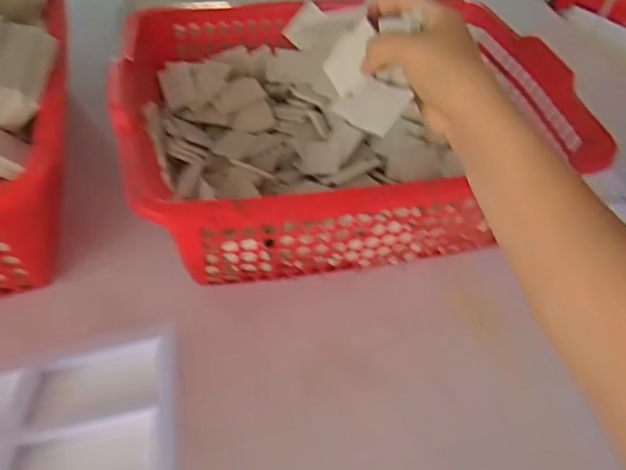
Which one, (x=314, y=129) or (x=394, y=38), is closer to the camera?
(x=394, y=38)

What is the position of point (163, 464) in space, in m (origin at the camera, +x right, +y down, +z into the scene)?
(-0.091, 0.140, 0.315)

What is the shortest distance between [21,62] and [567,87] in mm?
572

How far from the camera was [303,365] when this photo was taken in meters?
0.53

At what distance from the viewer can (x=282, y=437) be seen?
1.562 ft

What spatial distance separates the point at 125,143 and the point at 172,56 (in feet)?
0.82

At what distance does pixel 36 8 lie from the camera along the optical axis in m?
0.59

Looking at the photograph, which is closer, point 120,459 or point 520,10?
point 120,459

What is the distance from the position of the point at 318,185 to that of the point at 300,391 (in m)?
0.23

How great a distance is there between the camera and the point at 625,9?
45.05 inches

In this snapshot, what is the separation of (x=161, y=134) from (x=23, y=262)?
199mm

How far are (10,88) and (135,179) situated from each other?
0.463ft

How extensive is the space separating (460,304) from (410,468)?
0.18m

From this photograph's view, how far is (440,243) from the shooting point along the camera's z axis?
0.57 m

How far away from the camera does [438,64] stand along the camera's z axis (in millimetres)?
366

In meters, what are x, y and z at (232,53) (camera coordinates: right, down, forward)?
(-0.105, -0.236, 0.676)

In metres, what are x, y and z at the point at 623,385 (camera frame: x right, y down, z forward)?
(0.173, 0.084, 0.291)

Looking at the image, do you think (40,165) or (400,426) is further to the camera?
(400,426)

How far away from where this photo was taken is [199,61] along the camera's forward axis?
680 mm

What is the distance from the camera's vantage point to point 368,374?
0.53 metres

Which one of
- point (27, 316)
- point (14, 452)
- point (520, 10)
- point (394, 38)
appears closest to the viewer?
point (14, 452)

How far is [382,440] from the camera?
0.48 meters

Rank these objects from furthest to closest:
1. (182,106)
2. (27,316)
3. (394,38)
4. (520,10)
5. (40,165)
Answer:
1. (520,10)
2. (182,106)
3. (27,316)
4. (40,165)
5. (394,38)
